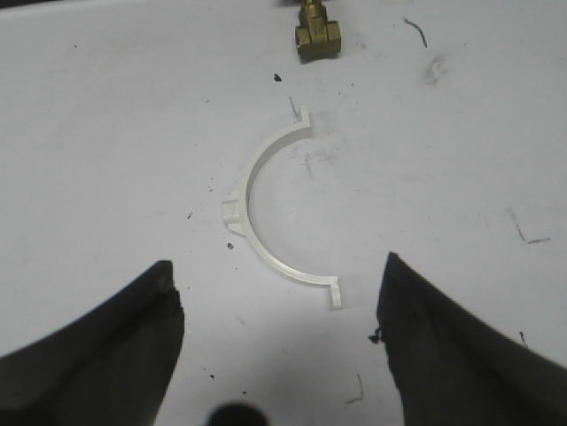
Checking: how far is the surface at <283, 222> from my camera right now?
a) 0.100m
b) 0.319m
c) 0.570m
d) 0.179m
b

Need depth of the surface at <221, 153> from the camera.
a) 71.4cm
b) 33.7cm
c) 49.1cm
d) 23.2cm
b

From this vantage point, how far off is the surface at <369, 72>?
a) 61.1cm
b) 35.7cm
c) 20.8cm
b

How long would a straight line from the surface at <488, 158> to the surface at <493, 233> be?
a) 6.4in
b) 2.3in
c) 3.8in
b

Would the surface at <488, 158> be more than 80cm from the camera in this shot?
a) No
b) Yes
a

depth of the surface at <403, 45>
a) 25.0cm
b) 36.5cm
b

